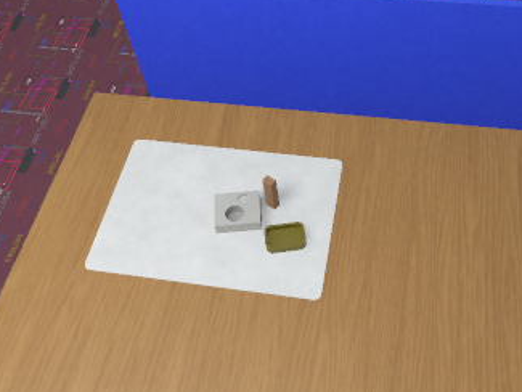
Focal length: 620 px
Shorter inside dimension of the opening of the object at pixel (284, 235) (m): 0.04 metres
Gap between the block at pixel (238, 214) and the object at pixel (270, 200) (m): 0.01 metres
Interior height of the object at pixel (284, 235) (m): 0.01 metres
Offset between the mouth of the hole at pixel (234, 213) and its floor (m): 0.02 metres
